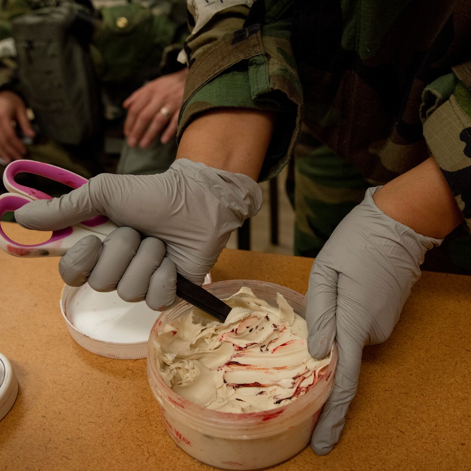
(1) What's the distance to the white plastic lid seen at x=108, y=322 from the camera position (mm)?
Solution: About 441mm.
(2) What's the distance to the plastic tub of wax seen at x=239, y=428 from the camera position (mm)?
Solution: About 325mm.
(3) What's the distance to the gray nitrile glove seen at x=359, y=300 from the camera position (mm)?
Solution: About 391mm.
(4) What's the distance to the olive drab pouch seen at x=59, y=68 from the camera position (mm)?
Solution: About 734mm.
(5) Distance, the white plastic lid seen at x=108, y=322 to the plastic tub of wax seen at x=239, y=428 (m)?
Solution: Looks like 0.165m.
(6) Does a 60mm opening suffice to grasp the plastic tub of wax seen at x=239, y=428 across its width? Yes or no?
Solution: No.
